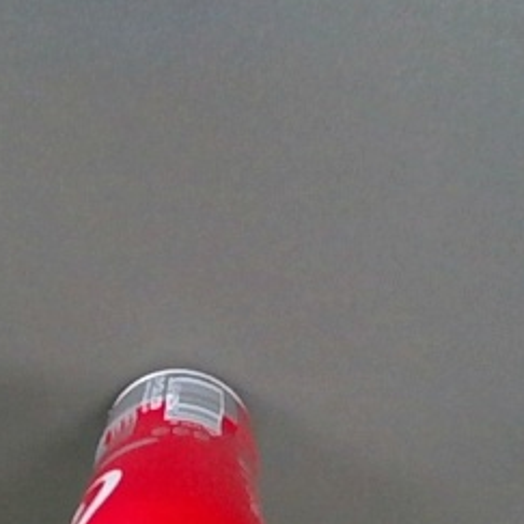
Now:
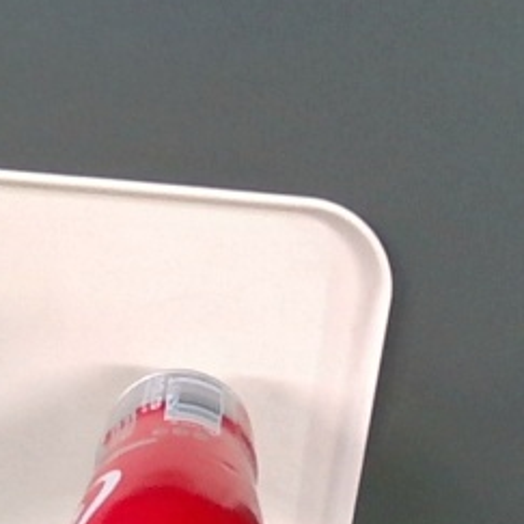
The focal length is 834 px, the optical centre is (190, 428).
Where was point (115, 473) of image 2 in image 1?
moved
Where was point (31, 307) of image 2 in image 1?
out of view
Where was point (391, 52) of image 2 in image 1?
out of view
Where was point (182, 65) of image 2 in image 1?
out of view
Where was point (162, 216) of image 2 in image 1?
out of view
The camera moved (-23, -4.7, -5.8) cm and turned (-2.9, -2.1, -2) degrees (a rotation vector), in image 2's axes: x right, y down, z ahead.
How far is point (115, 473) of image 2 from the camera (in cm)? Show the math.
In image 1: it moved, so can't triangulate
Depth ≈ 20.5 cm
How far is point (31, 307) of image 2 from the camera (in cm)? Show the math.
In image 1: out of view, so can't triangulate
Depth ≈ 32.5 cm
